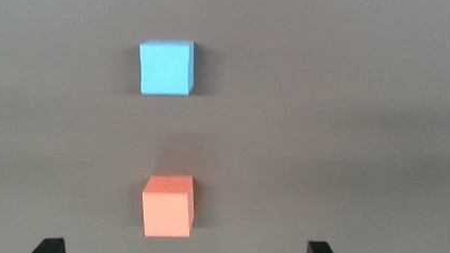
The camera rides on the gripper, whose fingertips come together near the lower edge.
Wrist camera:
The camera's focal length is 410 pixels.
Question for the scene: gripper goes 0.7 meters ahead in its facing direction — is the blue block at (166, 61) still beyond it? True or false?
False.
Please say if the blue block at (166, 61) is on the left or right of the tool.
Left.
